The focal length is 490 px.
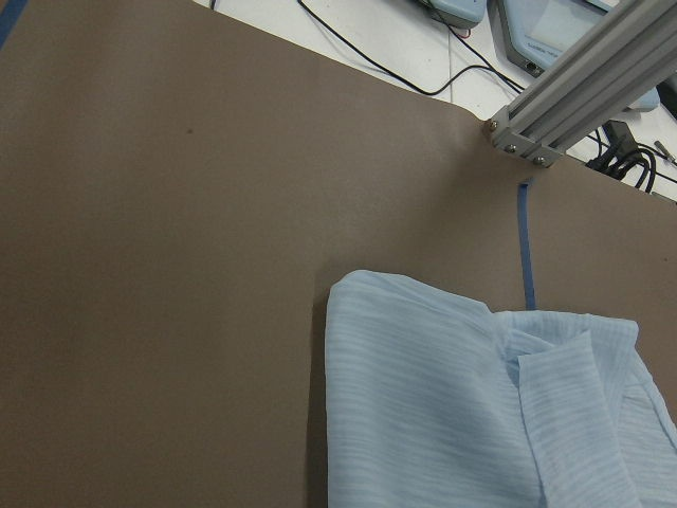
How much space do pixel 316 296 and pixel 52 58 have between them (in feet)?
0.721

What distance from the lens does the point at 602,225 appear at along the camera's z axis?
46.4 cm

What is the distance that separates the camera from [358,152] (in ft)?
1.227

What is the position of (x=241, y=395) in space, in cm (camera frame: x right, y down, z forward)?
(-5.3, 7.5, 26.8)

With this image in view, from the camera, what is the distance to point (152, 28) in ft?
1.123

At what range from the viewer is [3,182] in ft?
0.857

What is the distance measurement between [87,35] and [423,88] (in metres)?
0.398

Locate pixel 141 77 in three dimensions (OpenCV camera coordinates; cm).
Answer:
(-13.0, -11.7, 32.2)

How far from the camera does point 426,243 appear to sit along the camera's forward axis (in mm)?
368

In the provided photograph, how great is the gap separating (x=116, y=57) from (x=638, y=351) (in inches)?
18.22

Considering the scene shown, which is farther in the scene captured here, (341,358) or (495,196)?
(495,196)

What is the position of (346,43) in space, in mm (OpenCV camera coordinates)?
(9, -252, 583)

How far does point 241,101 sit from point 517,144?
24.1 centimetres

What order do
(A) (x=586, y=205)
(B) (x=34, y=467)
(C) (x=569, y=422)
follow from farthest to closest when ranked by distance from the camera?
(A) (x=586, y=205) → (C) (x=569, y=422) → (B) (x=34, y=467)

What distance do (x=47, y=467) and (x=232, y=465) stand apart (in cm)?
8.4

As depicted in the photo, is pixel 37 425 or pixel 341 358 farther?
pixel 341 358

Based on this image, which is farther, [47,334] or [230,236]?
[230,236]

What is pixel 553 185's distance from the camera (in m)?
0.456

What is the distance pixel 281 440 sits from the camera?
0.267m

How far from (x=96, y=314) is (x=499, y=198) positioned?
32.0cm

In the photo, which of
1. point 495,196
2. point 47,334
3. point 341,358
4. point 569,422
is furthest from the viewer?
point 495,196

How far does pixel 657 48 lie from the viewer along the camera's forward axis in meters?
0.334

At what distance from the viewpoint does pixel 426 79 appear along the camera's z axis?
616 millimetres
